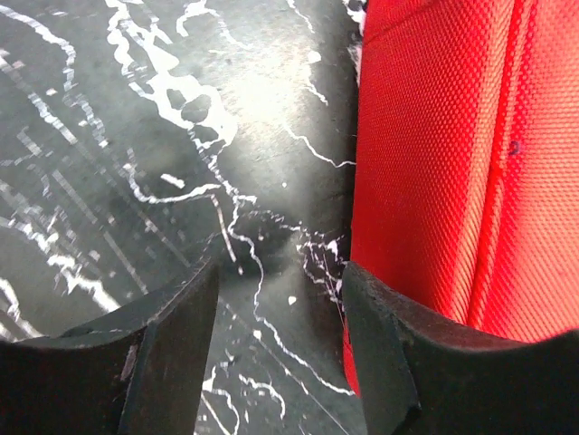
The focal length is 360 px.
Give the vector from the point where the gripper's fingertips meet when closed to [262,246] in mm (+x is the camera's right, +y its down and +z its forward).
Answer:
(-9, -5, 37)

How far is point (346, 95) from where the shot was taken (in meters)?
0.18

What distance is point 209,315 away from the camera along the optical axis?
132 millimetres

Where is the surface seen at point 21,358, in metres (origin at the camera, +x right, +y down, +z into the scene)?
(-0.032, 0.017, 0.043)

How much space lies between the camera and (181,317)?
96 mm

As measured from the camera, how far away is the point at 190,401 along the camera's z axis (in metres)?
0.11

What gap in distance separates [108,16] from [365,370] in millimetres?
171

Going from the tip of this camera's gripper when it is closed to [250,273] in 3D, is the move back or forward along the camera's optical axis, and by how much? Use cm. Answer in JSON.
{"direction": "forward", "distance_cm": 3.8}

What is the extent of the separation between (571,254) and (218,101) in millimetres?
151

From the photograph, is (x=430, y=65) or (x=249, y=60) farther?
(x=249, y=60)

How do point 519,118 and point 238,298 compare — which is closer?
point 519,118

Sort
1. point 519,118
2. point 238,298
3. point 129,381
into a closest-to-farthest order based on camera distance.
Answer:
point 129,381 < point 519,118 < point 238,298

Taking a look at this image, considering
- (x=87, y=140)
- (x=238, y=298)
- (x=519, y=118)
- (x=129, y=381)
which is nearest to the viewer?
(x=129, y=381)

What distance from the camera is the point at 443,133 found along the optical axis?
0.12 metres

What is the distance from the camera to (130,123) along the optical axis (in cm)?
16.1

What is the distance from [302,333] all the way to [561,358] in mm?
175

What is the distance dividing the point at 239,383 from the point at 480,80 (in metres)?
0.18

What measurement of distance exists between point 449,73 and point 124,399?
5.13 inches

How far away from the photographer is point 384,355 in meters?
0.08

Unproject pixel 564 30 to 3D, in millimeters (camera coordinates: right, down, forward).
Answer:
(88, -59, 110)

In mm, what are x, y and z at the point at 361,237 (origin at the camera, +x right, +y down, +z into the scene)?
(38, 9, 172)

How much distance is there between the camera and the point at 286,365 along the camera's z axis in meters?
0.20

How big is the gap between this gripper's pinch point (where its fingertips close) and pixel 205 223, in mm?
49

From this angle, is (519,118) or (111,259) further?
(111,259)

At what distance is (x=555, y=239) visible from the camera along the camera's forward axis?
0.12 meters

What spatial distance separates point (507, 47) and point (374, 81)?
56 millimetres

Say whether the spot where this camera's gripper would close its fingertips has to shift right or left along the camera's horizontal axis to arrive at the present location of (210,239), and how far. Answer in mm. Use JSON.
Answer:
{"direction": "left", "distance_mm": 35}
